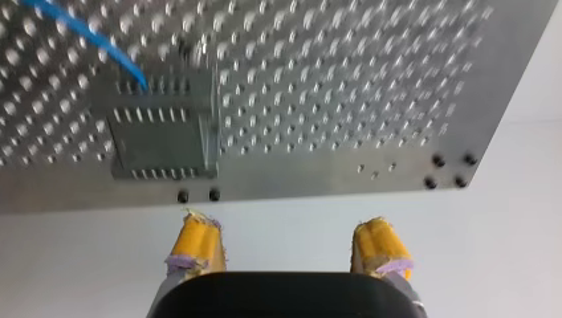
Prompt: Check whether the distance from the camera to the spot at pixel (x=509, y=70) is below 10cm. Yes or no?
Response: No

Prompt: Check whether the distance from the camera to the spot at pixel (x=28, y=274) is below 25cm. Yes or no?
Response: No

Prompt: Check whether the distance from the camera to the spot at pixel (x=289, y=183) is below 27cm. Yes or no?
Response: No

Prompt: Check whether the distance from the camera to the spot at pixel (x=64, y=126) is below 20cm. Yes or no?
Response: No

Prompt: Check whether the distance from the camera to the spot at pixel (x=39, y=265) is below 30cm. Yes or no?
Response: No

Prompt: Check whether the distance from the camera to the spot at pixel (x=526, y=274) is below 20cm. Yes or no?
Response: No

